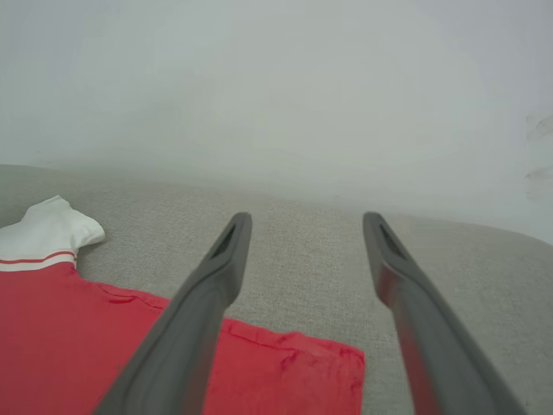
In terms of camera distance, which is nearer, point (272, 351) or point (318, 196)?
point (272, 351)

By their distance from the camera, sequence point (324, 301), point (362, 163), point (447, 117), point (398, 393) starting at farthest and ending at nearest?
point (362, 163) > point (447, 117) > point (324, 301) > point (398, 393)

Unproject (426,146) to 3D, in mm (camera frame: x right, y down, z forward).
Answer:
(263, -107, 467)

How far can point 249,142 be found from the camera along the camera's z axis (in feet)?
1.849

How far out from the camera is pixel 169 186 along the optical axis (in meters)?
0.468

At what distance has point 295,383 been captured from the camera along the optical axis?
0.198 m

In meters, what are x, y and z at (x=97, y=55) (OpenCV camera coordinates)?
(-0.345, -0.294, 0.557)

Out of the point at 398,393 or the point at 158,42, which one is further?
the point at 158,42

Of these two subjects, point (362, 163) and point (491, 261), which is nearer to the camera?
point (491, 261)

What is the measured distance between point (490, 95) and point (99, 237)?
571 mm

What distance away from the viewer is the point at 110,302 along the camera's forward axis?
0.856 ft

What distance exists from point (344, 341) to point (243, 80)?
17.58 inches

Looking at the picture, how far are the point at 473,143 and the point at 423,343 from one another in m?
0.504

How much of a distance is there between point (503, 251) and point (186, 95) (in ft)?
1.875

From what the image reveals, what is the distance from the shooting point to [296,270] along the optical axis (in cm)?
29.0

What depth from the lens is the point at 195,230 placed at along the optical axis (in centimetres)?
35.2

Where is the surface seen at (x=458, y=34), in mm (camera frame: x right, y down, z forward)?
(260, -248, 368)

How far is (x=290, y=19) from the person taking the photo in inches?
16.71

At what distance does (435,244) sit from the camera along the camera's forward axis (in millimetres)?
325

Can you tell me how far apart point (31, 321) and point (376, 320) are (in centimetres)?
29.5

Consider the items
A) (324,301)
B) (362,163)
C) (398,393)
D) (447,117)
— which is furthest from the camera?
(362,163)

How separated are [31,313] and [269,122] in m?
0.421

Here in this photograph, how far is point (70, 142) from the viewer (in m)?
0.709
